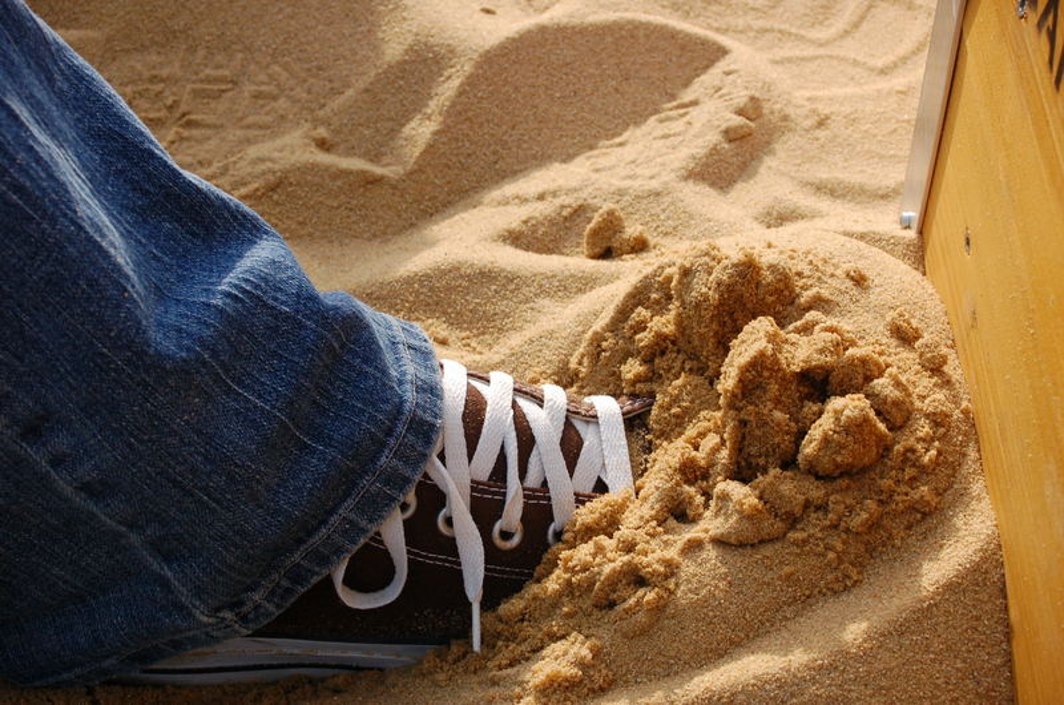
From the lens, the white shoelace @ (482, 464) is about 21 inches away.
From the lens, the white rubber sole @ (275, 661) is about 20 inches away.
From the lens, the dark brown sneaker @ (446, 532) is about 20 inches away.
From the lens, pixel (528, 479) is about 21 inches away.
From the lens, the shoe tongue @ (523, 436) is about 21 inches away.
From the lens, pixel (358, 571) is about 20 inches away.
